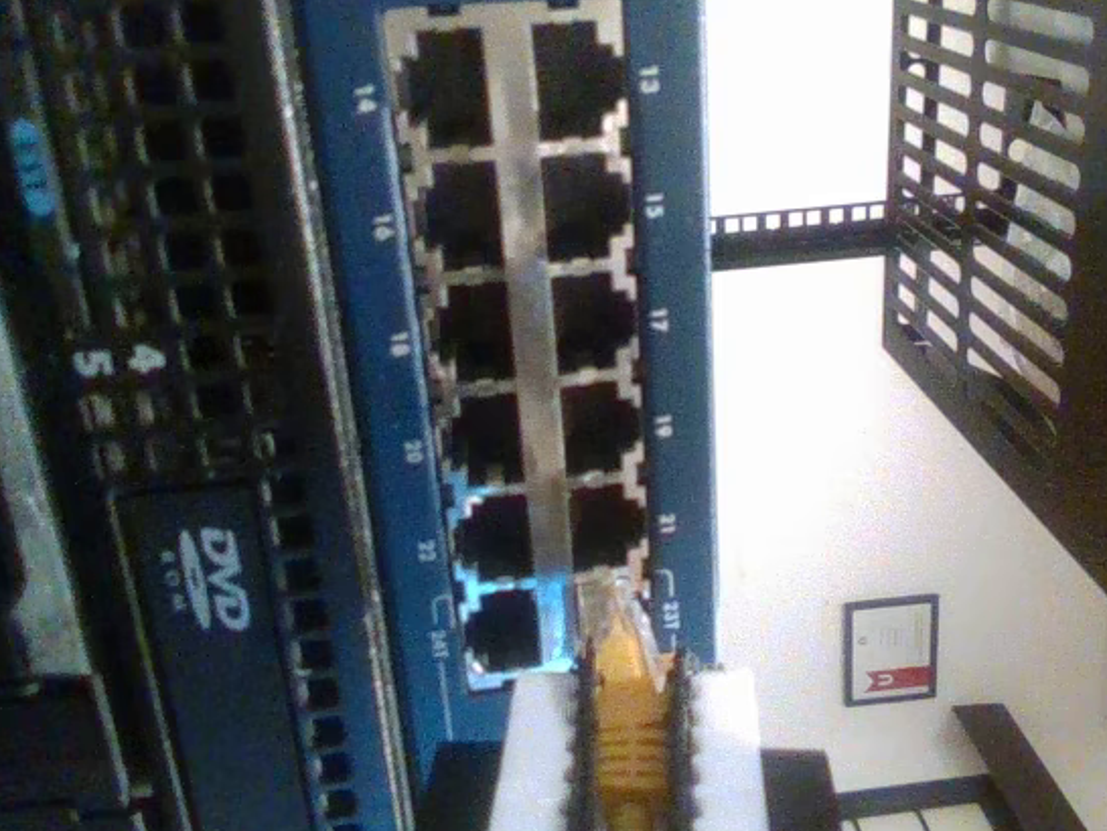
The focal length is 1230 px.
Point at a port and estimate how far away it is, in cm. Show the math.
Position in the image: (578, 69)
Edges: (575, 23), (584, 137)
Size in the image = √((584 - 575)² + (137 - 23)²) = 114 px
True size ≈ 1.2 cm
Depth = focal length × true size / size in the image = 1230 × 1.2 / 114 = 12.9 cm
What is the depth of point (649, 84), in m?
0.14
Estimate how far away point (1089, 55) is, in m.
0.37
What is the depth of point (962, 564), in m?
4.55
